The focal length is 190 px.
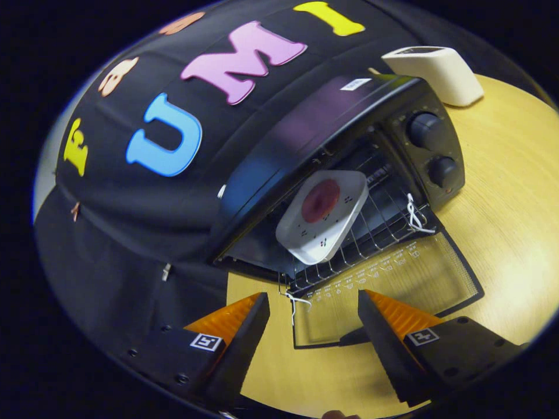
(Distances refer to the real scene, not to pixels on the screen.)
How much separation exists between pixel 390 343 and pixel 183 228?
916 millimetres

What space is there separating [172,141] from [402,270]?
0.795m

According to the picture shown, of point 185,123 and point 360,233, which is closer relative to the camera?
point 360,233

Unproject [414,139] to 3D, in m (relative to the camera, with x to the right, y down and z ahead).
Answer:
(0.104, -0.067, 0.114)

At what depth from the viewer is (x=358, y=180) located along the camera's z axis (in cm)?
23.1

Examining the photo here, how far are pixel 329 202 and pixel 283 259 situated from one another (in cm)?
13.1

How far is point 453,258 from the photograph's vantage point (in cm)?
14.8

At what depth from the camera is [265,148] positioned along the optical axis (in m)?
0.265

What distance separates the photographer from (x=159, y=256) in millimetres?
734

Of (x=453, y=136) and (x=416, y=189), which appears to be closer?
(x=453, y=136)

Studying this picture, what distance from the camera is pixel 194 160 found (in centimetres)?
66.0

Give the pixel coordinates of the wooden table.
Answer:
(518,192)

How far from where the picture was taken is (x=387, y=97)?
98 millimetres

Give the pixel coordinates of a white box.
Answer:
(439, 73)

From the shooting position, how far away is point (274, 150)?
21.7 cm

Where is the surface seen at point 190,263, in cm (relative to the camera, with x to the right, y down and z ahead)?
(-43.4, 28.0, 80.1)

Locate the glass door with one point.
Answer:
(390, 286)

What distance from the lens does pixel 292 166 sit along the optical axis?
14.5 cm

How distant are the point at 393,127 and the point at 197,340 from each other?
198mm

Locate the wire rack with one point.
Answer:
(378, 230)

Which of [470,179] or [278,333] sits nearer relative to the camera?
[470,179]

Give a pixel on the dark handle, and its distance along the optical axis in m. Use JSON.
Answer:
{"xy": [352, 336], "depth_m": 0.176}

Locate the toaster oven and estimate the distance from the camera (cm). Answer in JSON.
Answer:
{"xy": [338, 128], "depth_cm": 12.3}
